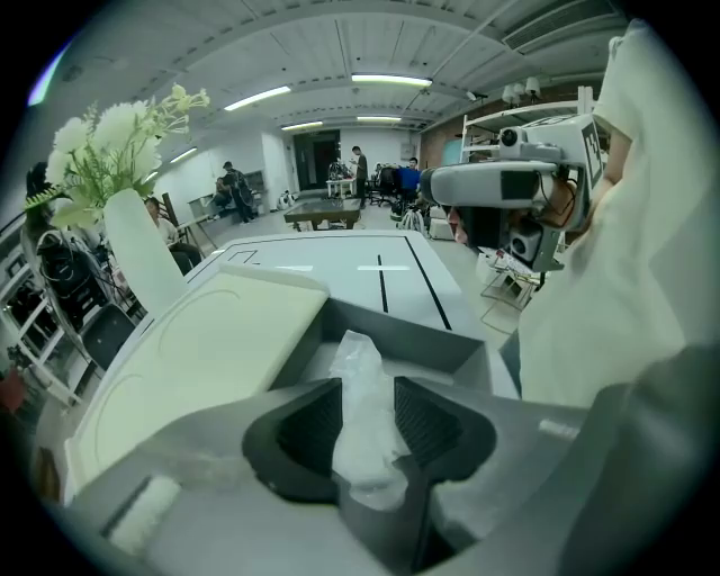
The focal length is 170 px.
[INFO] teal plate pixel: not in frame
[INFO] pixel x=480, y=280 distance to camera: 1552 mm
[INFO] closer: pixel x=236, y=313 or pixel x=466, y=171: pixel x=466, y=171
